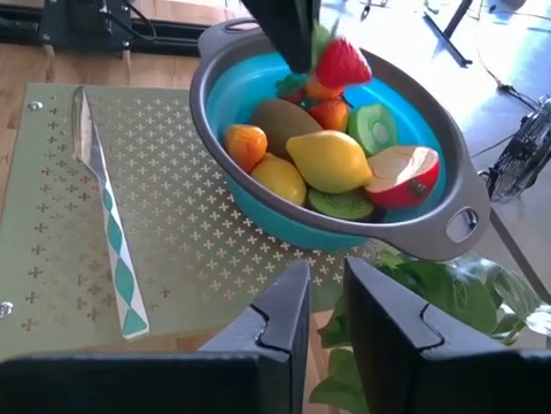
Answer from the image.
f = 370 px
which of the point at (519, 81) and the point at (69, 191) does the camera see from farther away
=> the point at (519, 81)
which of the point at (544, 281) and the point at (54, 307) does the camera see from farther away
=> the point at (544, 281)
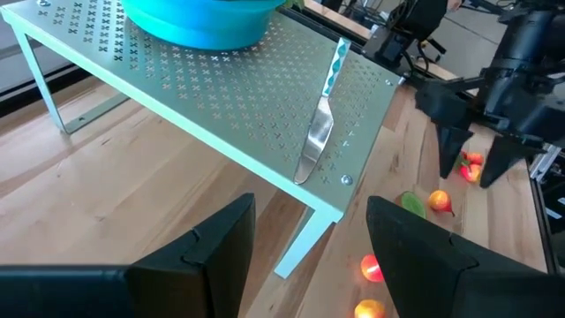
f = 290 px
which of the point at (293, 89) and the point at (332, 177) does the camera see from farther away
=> the point at (293, 89)
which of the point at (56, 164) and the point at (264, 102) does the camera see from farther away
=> the point at (56, 164)
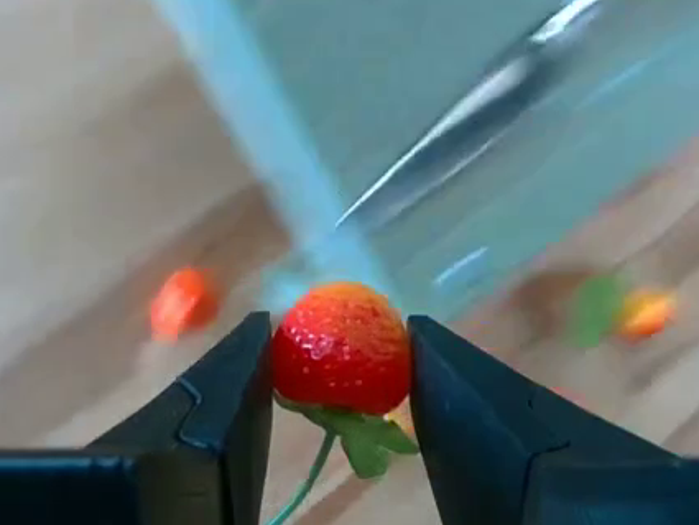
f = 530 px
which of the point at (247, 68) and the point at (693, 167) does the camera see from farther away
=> the point at (693, 167)
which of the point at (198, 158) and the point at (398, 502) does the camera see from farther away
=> the point at (398, 502)
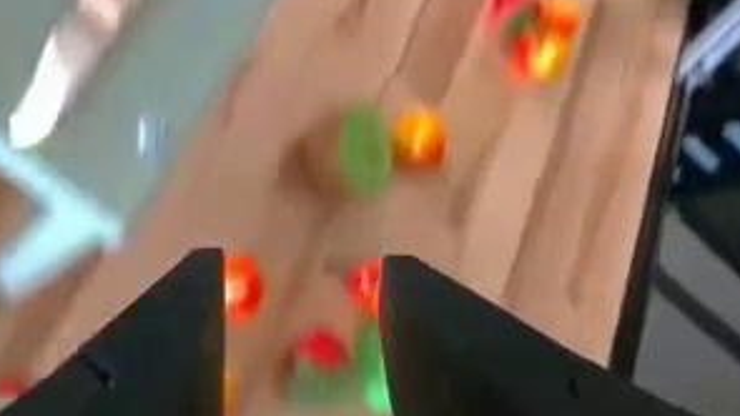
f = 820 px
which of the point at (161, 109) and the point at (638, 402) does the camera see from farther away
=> the point at (161, 109)
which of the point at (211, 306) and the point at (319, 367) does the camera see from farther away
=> the point at (319, 367)
